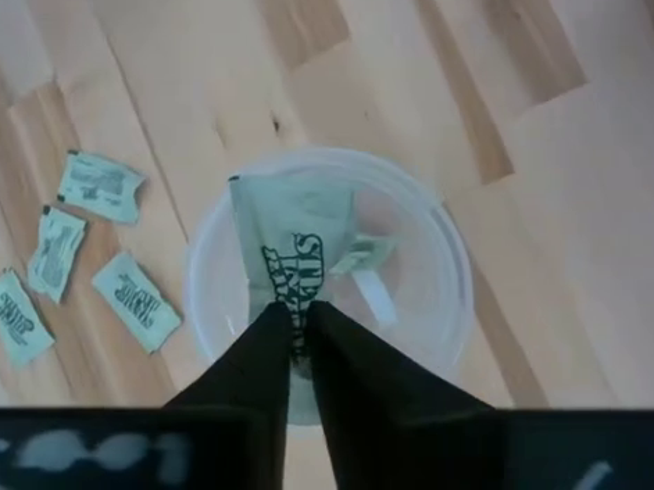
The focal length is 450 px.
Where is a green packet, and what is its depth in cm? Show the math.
Position in the image: (122, 283)
Edge pixels: (107, 264), (166, 337)
Apparent size = sqrt((166 - 107)^2 + (337 - 264)^2) = 94 px
Actual size ≈ 5.9 cm
Distance from the camera = focal length * actual size / apparent size = 450 * 5.9 / 94 = 28.2 cm
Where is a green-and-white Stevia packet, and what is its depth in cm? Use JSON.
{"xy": [27, 339], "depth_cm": 30.7}
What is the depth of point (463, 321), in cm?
15.2
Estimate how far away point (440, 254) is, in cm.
15.0
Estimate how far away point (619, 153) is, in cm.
20.7
